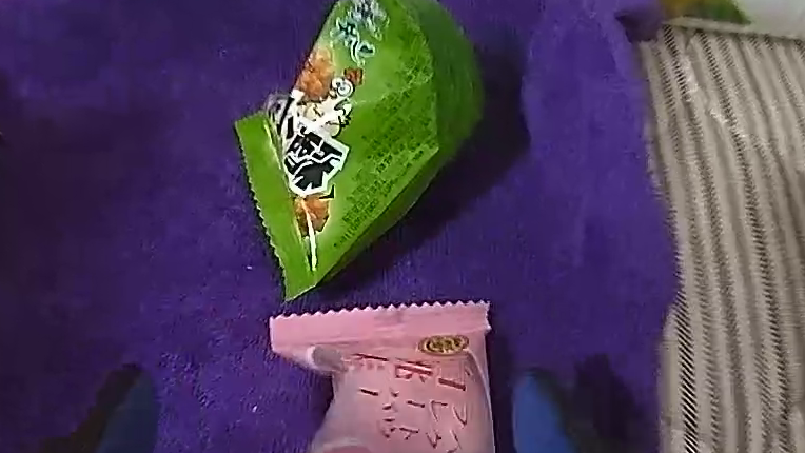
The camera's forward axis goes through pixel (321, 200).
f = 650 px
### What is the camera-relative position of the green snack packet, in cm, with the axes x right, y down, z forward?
1.2, -2.6, 15.3

